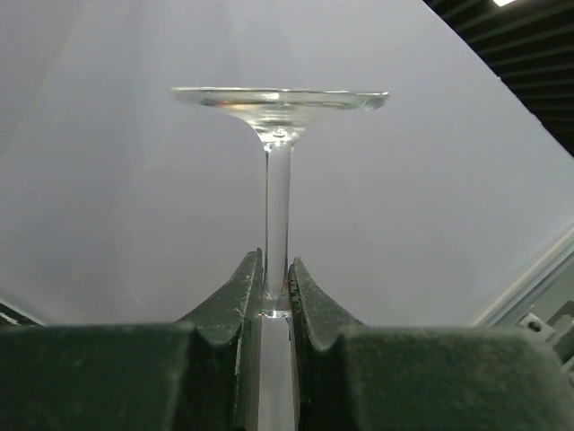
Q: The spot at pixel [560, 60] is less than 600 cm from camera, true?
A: yep
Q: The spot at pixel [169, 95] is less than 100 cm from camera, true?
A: yep
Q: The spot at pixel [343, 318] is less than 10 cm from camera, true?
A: yep
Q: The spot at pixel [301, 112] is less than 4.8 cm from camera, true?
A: nope
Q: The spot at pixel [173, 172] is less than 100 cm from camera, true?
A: yep
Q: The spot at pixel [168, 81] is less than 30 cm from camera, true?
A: nope
